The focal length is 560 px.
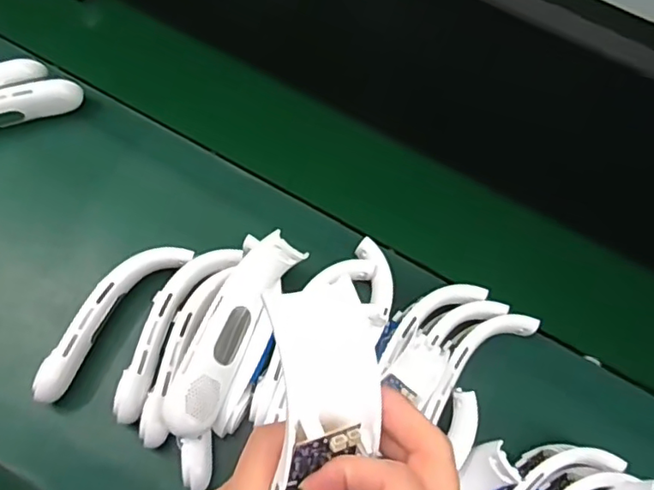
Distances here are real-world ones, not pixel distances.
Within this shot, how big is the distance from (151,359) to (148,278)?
0.288ft

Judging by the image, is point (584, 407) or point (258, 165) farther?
point (258, 165)

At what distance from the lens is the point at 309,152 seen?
0.912 metres

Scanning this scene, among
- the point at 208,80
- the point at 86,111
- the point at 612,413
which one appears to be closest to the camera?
the point at 612,413

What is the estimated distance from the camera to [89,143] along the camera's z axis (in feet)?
2.199

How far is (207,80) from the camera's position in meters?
0.850

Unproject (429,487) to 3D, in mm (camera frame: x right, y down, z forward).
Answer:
(41, 97, 225)

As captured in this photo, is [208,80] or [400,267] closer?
[400,267]

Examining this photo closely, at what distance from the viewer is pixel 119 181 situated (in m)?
0.668

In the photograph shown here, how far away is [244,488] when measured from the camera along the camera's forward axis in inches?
9.34

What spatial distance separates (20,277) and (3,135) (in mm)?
173

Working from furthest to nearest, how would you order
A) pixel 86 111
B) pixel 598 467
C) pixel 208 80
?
pixel 208 80 → pixel 86 111 → pixel 598 467

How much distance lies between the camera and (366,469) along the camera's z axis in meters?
0.221

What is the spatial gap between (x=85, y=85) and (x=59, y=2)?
197 millimetres

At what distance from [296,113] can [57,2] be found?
0.369 meters

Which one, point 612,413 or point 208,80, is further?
point 208,80

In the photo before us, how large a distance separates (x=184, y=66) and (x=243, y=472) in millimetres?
713

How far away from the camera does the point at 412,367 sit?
520 millimetres

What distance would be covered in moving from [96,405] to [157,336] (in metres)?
0.097

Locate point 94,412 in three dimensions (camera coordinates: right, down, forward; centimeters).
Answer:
(-23.0, 16.6, 55.5)

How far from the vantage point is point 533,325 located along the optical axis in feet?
1.897

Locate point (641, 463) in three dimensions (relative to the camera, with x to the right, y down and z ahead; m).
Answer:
(0.322, 0.223, 0.580)

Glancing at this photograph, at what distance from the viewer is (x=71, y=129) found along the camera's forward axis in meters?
0.672
